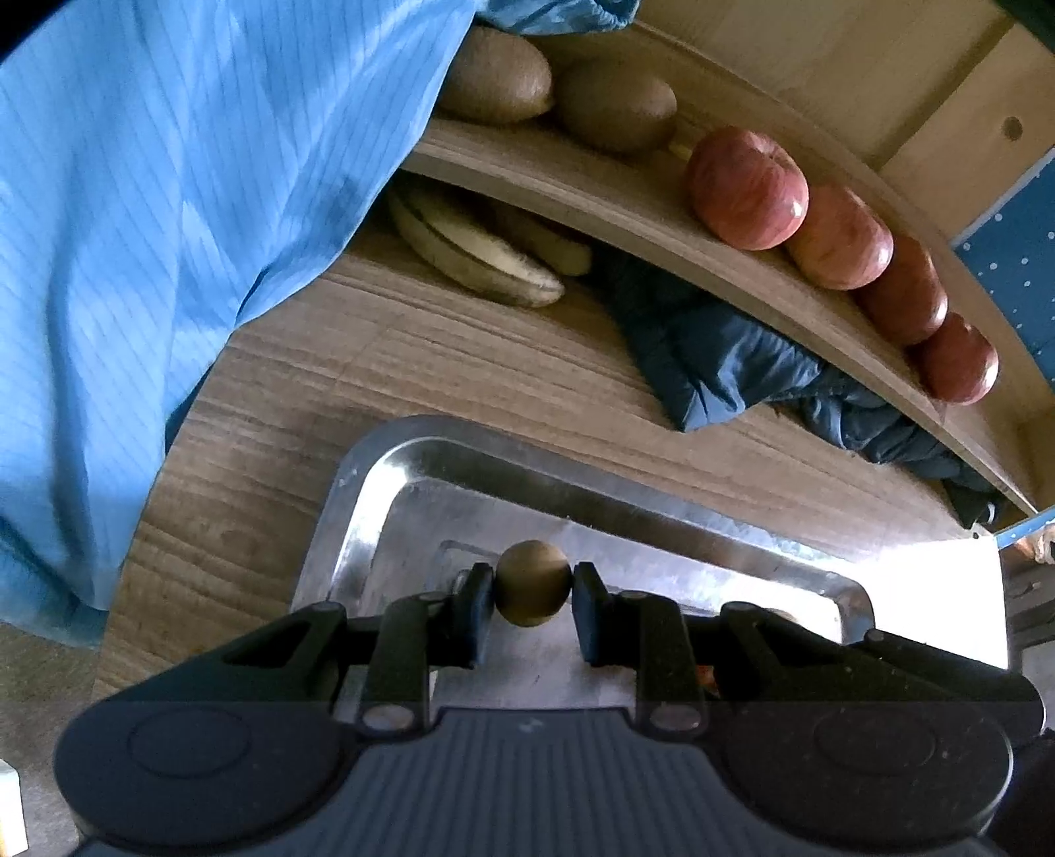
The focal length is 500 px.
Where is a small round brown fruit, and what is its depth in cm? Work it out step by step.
Pixel: (533, 581)
Opposite edges: (533, 540), (533, 626)
Size in pixels = 626 − 540 = 86 px
Real size ≈ 2.5 cm
Depth = focal length × real size ÷ size in pixels = 500 × 2.5 ÷ 86 = 14.5 cm
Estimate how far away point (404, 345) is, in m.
0.202
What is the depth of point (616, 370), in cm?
23.8
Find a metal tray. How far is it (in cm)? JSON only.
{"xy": [369, 488], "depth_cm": 16.2}
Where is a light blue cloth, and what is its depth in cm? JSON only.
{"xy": [165, 198], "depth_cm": 8.5}
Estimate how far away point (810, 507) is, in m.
0.253
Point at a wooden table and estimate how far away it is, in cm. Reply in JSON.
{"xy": [428, 356], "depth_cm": 20.5}
